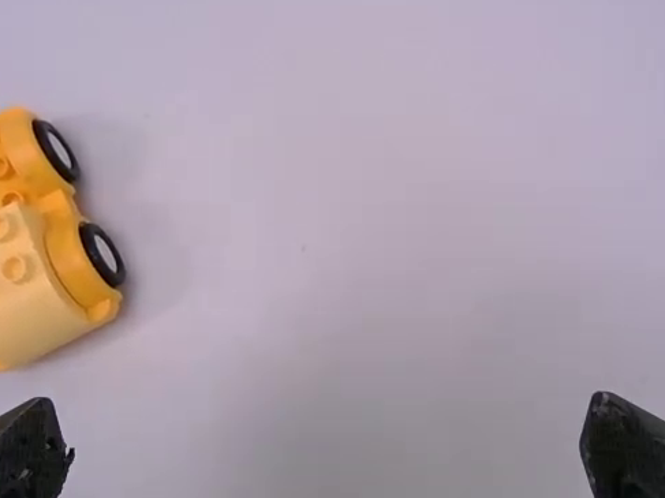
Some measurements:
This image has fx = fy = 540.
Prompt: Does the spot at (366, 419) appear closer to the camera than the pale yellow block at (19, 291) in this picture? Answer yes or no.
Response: no

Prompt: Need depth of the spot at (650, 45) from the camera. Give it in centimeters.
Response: 24.1 cm

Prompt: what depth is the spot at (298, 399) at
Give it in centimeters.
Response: 21.1 cm

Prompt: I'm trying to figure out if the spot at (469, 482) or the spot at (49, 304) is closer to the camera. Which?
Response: the spot at (49, 304)

